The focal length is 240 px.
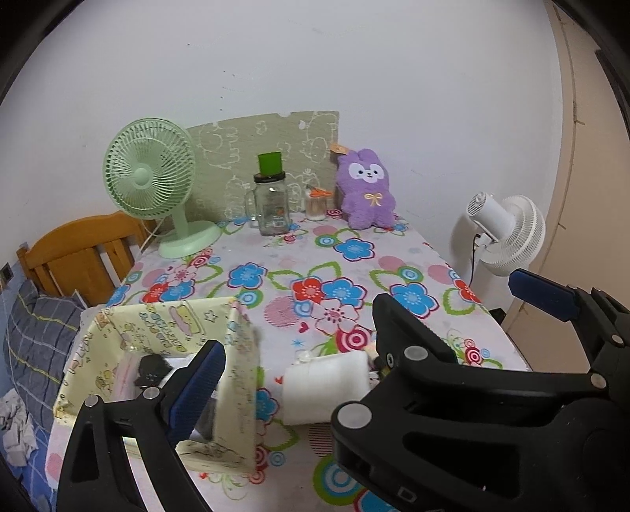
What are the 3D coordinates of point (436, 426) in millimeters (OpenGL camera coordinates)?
(28, -36, -44)

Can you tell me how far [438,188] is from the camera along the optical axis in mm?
681

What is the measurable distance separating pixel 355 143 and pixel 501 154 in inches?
22.90

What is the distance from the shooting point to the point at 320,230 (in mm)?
561

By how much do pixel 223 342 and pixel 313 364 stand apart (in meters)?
0.10

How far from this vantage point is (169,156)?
1.124 ft

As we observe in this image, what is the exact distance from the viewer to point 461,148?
23.76 inches

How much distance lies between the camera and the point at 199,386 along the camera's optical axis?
0.271 feet

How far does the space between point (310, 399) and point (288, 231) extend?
0.42m

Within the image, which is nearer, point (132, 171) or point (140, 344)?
point (140, 344)

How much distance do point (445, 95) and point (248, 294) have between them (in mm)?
763

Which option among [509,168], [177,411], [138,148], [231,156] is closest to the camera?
[177,411]

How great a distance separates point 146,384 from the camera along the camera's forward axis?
19.1 centimetres

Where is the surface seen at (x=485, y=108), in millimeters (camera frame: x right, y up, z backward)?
(560, 556, -515)

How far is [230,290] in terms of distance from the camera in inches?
15.45

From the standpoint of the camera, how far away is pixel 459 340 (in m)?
0.28

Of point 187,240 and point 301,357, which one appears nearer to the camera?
point 301,357

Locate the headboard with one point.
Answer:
[83, 252]
